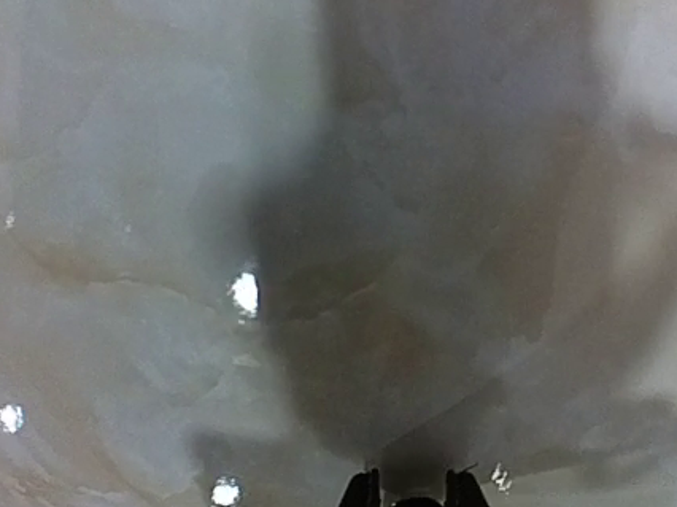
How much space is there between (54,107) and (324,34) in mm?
44

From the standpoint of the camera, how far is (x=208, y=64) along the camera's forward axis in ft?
0.230

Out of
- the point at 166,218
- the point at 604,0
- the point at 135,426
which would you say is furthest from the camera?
the point at 135,426

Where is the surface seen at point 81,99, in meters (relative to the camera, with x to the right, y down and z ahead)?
(-0.039, -0.022, 0.074)

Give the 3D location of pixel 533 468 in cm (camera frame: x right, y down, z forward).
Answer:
(3.8, 4.3, 9.8)

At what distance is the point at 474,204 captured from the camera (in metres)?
0.075

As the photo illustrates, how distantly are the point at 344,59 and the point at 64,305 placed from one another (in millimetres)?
65

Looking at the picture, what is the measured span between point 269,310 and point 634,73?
0.066m

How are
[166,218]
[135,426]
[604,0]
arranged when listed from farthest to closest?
[135,426], [166,218], [604,0]

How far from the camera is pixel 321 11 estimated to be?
6.6cm

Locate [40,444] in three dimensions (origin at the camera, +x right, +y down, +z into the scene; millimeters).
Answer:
(-70, 45, 109)

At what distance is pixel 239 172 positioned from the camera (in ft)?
0.251

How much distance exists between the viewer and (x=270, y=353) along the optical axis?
9.0 cm

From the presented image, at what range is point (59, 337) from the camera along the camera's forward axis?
0.094 meters

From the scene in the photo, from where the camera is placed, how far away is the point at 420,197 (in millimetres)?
76

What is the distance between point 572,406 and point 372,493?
39 mm

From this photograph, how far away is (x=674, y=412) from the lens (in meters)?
0.090

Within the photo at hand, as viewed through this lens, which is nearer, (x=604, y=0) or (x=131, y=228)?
(x=604, y=0)

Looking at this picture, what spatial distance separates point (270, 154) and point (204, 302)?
1.09 inches

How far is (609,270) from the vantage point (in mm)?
78

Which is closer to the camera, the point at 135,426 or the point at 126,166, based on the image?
the point at 126,166

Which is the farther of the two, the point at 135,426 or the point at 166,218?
the point at 135,426

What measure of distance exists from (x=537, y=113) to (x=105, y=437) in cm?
10.3
